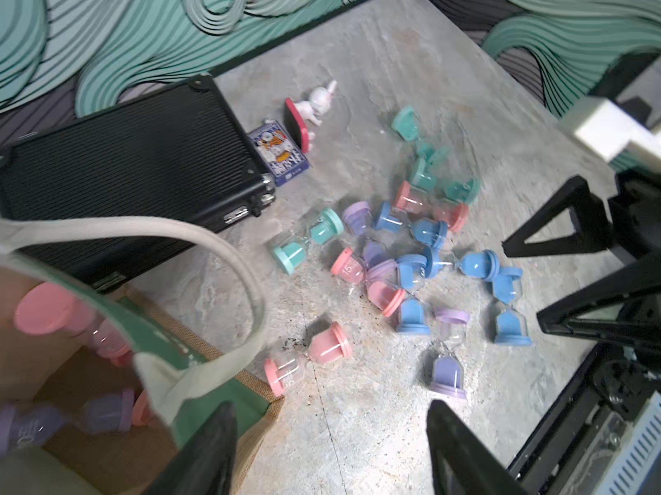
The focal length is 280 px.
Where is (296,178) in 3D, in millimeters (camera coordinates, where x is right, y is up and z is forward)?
(-55, 103, 451)

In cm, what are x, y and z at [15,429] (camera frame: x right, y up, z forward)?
(-28.5, -15.4, 24.8)

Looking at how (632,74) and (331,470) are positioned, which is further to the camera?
(331,470)

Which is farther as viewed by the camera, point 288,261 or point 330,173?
point 330,173

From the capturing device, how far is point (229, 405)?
0.297 feet

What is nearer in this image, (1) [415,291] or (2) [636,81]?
(2) [636,81]

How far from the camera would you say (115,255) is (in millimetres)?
321

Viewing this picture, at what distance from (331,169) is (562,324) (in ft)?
1.188

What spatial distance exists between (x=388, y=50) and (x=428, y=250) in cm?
40.4

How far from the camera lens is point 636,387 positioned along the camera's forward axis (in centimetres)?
38.0

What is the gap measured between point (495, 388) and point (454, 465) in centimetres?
38.4

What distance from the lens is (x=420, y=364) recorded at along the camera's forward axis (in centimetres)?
38.2

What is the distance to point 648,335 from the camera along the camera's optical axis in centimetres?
16.0

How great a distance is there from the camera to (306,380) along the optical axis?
362mm

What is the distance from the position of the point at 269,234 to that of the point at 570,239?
13.76 inches

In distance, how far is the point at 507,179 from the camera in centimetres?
49.1

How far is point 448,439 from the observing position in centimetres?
7.7

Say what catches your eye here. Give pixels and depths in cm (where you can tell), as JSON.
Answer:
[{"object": "canvas bag", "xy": [215, 385]}, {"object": "flat black case", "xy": [129, 162], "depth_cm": 36.1}, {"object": "pink hourglass", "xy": [52, 312], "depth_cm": 23.0}]
